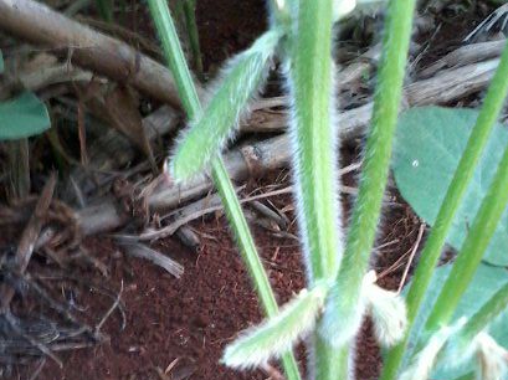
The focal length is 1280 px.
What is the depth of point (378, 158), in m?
0.250
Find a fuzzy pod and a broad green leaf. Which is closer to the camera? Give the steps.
Fuzzy pod: pixel (222, 108), depth ≈ 26.0 cm
Broad green leaf: pixel (439, 165), depth ≈ 32.8 cm
Comparison: 26.0 < 32.8
Closer: fuzzy pod
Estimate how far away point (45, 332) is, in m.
0.474
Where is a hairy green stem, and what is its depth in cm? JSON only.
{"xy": [322, 221], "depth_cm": 27.5}
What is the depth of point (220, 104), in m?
0.260
